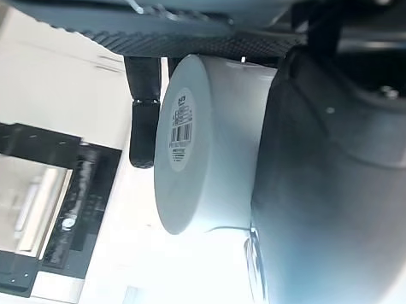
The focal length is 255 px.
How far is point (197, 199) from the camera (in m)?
0.069
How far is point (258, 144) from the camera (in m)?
0.068
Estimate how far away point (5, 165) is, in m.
0.873
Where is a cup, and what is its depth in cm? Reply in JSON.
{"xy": [204, 148], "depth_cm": 7.0}
